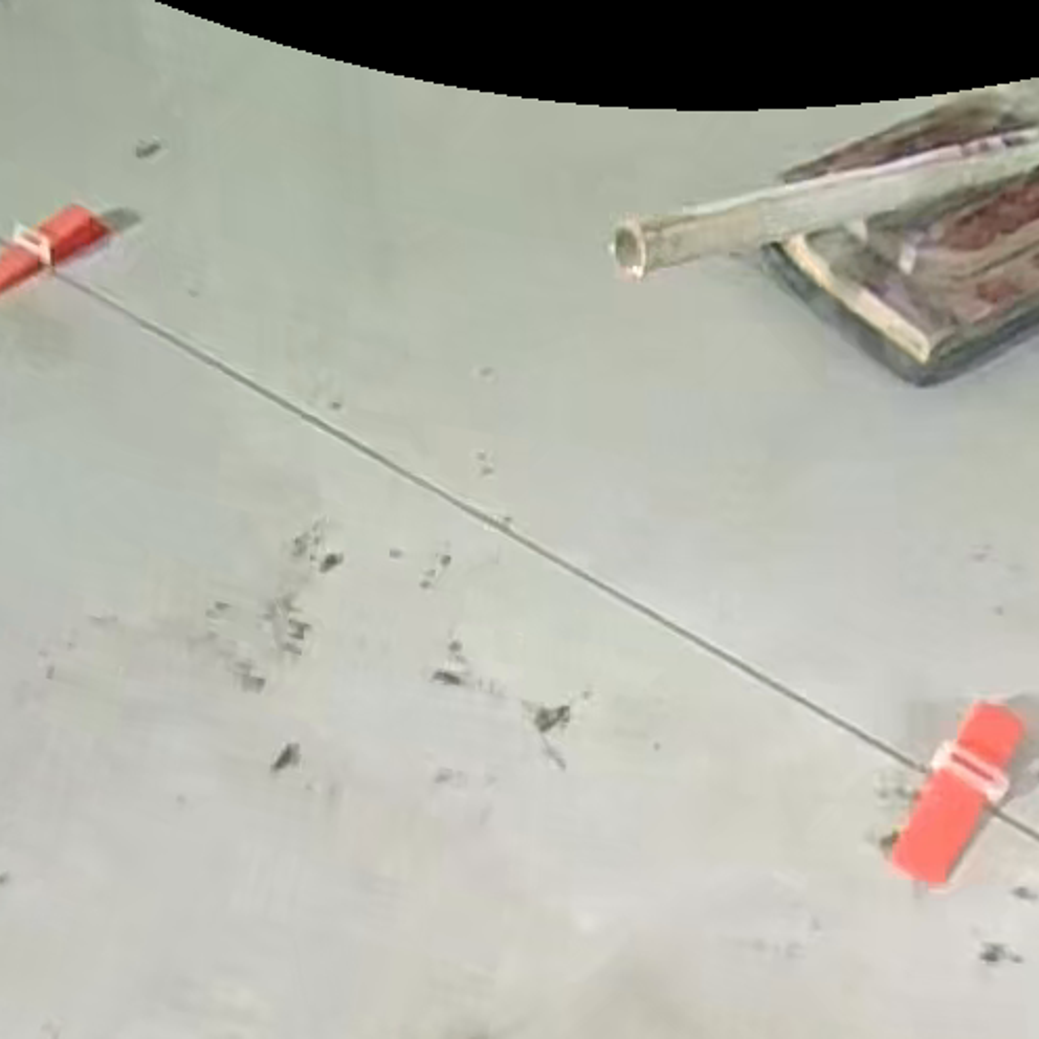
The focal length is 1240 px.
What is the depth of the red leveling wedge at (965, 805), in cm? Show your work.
Edges: (1008, 706), (914, 879)
Real size ≈ 8.0 cm
Size in pixels = √((1008 - 914)² + (879 - 706)²) = 197 px
Distance from the camera = focal length · real size / size in pixels = 1240 · 8.0 / 197 = 50.4 cm
